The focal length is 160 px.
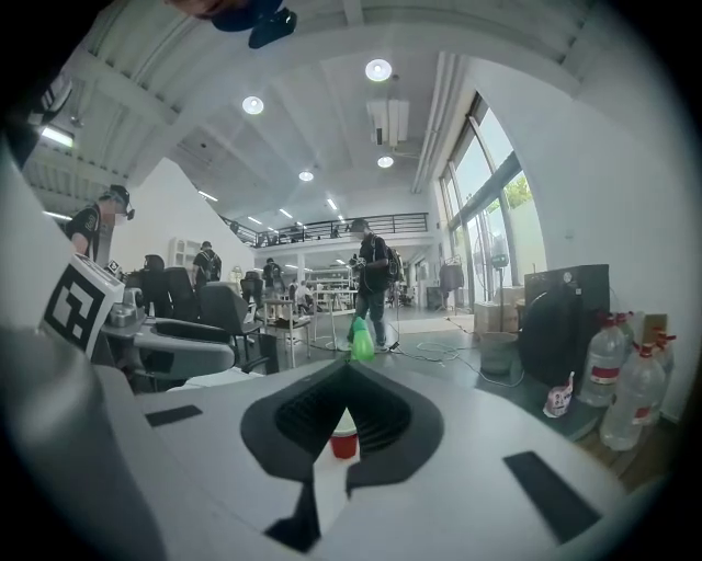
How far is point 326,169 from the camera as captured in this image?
5.72m

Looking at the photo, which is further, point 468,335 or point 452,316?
point 452,316

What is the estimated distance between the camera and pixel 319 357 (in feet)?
5.78

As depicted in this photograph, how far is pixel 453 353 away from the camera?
1619 mm

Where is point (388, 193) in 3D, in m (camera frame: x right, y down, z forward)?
(1.613, -3.446, 6.227)

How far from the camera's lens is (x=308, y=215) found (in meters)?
7.09

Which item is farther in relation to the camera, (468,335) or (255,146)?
(255,146)

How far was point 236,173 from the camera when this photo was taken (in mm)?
5247

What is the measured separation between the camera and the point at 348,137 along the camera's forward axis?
4.35m

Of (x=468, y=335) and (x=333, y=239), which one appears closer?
(x=468, y=335)

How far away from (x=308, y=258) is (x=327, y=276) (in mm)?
1158

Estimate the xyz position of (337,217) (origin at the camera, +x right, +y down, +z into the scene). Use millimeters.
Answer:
(-507, -2590, 6842)

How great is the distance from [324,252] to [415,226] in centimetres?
375.0

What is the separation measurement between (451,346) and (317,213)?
694.0 centimetres

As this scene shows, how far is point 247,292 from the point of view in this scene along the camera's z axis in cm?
327.6

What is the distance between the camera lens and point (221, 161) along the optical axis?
14.693ft

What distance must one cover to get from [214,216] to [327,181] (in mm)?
4435
